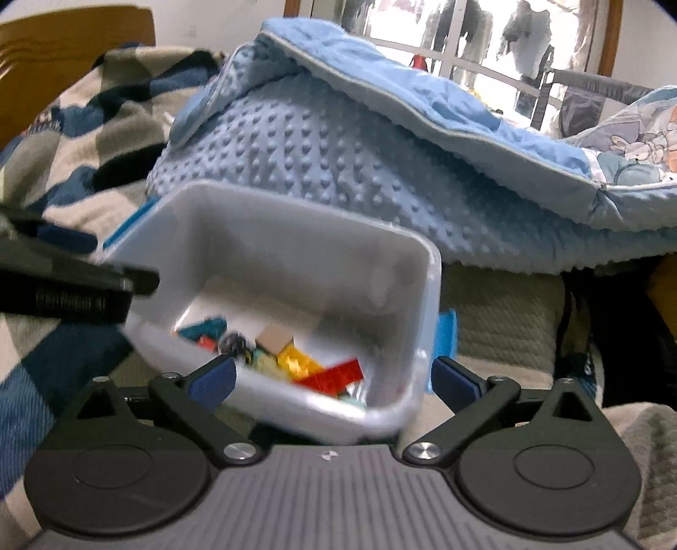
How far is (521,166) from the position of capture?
0.834 feet

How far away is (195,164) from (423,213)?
261 mm

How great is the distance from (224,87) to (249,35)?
7.135ft

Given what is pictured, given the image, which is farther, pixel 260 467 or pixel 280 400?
pixel 280 400

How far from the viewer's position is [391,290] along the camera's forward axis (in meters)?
0.33

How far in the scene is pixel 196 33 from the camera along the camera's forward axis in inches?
60.74

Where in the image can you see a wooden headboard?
[76,30]

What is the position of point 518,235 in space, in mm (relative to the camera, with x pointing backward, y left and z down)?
(-290, -193, -51)

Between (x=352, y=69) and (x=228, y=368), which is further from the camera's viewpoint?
(x=352, y=69)

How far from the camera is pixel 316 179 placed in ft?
1.03

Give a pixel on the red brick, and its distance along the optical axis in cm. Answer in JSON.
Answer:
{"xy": [334, 376], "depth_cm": 28.7}

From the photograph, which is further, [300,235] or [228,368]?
[300,235]

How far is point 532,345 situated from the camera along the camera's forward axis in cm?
29.5

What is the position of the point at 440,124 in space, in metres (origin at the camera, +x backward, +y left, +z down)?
(-0.264, -0.102, -0.154)

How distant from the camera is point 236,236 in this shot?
0.34 metres

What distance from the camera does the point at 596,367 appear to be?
0.863 ft

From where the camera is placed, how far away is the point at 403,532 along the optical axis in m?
0.04

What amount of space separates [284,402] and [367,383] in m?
0.17

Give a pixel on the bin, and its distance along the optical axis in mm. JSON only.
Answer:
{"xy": [295, 211], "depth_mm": 300}

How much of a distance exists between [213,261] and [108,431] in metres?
0.35
